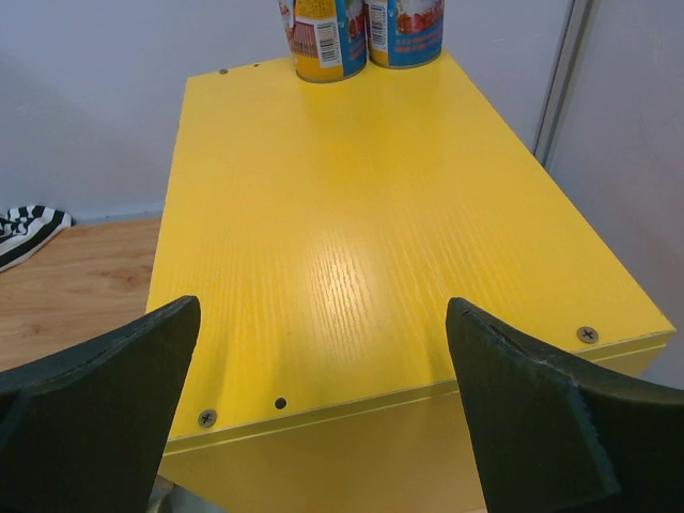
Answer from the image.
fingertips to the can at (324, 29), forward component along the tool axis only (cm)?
about 25.6 cm
